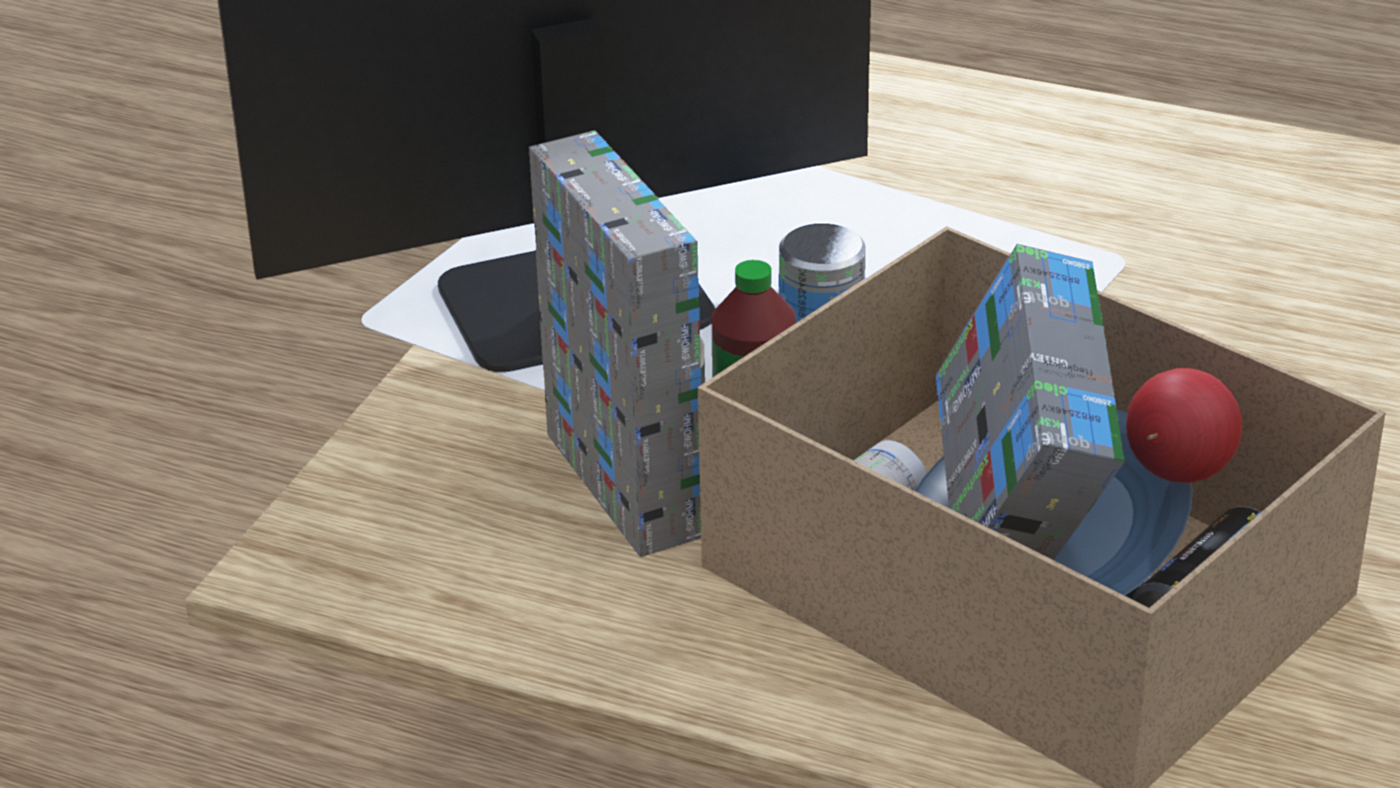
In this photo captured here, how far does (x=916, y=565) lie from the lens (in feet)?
6.178

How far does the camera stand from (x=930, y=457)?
7.111ft

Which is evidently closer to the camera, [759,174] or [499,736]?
[759,174]

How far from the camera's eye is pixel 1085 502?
6.156 ft

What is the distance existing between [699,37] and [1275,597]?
710 mm

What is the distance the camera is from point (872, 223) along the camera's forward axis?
247.4 cm

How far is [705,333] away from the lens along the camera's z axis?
232.8cm

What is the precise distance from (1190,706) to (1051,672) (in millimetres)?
104

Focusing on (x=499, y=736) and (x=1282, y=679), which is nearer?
(x=1282, y=679)

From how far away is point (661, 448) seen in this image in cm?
202.3

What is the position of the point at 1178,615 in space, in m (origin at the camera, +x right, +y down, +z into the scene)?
(0.320, 0.148, 1.777)

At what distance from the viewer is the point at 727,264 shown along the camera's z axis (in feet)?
7.939

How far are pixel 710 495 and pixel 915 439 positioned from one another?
0.248 metres

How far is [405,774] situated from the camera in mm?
3179

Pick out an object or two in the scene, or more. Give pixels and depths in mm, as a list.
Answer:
- box (619, 339): 1979 mm

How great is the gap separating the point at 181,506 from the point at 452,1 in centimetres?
161.5

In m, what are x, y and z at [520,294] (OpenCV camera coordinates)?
(-0.160, -0.089, 2.367)

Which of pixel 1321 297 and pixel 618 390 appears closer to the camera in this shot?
pixel 618 390
